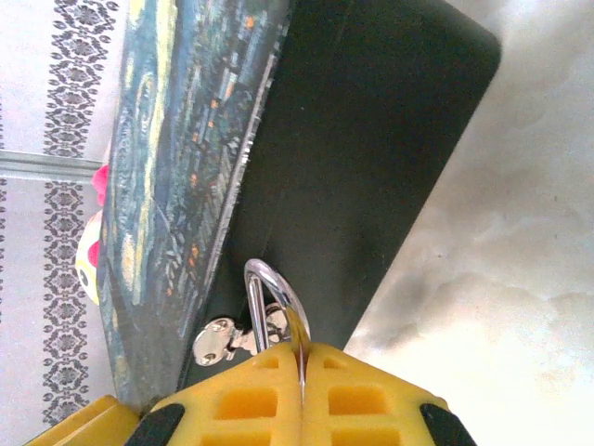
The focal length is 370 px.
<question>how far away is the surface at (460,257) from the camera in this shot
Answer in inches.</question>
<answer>5.3 in.</answer>
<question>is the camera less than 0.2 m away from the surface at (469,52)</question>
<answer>Yes.</answer>
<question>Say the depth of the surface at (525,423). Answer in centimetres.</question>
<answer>11.6 cm.</answer>
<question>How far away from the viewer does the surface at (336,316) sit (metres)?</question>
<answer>0.158 m.</answer>
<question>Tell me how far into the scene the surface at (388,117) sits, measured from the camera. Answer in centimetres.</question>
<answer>10.6 cm.</answer>
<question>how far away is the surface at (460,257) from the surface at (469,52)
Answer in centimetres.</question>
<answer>6.9 cm.</answer>
